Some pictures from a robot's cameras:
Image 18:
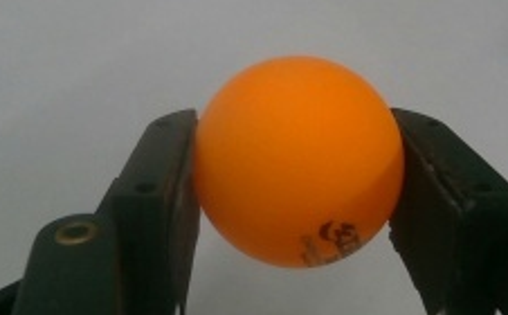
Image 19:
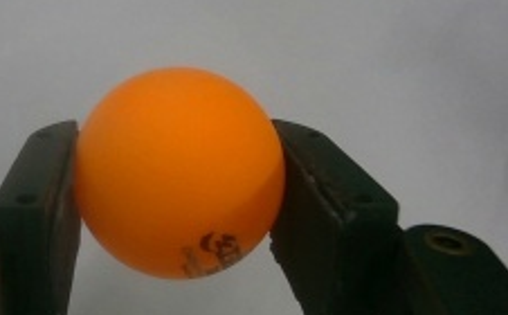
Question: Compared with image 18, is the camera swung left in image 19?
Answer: no

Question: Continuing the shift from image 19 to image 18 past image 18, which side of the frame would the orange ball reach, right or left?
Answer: right

